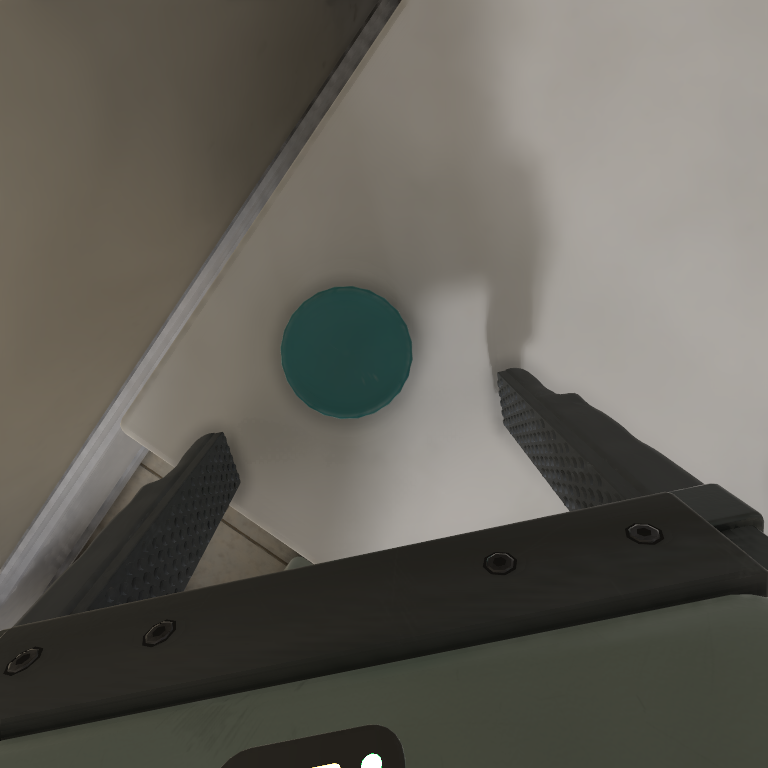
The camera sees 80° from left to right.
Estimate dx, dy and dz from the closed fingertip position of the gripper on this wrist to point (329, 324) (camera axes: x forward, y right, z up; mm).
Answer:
(-21, -12, 40)

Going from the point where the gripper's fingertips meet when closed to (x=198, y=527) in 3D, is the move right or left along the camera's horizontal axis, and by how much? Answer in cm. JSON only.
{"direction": "left", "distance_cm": 5.1}

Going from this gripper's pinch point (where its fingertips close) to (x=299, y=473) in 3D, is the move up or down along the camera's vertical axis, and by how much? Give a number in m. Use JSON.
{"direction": "down", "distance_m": 0.022}

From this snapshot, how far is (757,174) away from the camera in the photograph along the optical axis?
0.630 ft

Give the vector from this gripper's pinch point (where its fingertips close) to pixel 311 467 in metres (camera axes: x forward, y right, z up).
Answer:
(0.020, -0.025, -0.020)

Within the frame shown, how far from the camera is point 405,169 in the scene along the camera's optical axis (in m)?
0.194

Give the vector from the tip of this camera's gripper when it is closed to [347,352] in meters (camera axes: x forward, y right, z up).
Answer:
(-0.020, -0.006, 0.029)

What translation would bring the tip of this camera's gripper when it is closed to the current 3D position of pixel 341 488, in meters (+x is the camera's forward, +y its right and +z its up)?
(0.021, -0.012, -0.029)

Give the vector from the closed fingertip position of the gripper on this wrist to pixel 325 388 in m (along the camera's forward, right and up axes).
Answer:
(-0.019, -0.014, 0.016)

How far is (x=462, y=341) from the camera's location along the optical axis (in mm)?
199

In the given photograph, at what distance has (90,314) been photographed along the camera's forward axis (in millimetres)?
607

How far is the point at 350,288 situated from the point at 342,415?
46mm

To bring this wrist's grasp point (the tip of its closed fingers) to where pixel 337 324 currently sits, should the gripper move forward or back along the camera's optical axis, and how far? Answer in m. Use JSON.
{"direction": "back", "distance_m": 0.021}

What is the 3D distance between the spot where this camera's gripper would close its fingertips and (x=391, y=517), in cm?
4.9

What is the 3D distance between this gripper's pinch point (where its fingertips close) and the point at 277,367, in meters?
0.050

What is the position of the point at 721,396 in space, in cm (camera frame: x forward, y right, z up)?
(20.0, 14.8, -0.5)

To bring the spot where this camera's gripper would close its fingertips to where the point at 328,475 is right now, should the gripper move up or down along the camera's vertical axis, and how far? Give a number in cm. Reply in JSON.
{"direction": "down", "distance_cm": 2.3}

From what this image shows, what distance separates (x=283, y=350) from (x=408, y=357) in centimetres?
4.5

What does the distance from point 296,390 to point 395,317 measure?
0.147ft

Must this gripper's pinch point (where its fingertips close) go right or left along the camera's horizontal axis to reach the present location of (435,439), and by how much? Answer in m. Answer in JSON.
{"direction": "right", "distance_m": 0.030}
